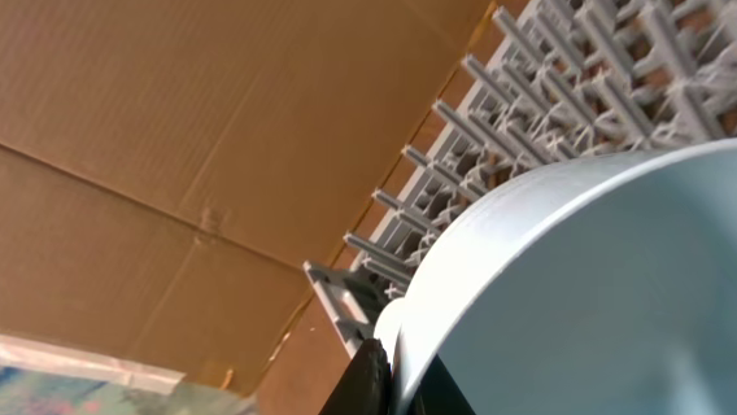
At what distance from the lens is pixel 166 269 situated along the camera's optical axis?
531mm

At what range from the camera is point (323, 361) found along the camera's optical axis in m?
0.53

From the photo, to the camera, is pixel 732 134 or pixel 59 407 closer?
pixel 732 134

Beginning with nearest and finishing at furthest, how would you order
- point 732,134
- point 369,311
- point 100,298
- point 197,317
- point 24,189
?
point 732,134 → point 369,311 → point 24,189 → point 100,298 → point 197,317

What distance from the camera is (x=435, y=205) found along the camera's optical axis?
46.7cm

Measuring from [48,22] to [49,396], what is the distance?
0.44 meters

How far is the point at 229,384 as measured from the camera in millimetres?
630

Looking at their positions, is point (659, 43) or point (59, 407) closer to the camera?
point (659, 43)

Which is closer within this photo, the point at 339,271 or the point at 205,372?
the point at 339,271

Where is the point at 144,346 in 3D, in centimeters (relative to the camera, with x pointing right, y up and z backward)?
(-29.2, -18.3, -55.8)

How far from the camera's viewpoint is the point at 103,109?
447 mm

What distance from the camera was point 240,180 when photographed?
528 mm

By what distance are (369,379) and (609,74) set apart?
38.4 cm

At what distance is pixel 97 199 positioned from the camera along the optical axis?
473 millimetres

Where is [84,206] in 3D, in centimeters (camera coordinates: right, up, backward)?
(-30.9, 0.1, -47.1)

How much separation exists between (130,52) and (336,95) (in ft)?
0.74

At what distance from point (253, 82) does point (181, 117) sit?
3.53 inches

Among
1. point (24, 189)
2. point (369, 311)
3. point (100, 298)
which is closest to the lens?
point (369, 311)

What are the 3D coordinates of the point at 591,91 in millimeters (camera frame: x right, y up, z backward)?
(197, 103, -363)

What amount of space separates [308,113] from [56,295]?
0.36 meters

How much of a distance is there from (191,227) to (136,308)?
4.92 inches

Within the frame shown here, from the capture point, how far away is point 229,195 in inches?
20.78

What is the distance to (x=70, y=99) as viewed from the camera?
432mm
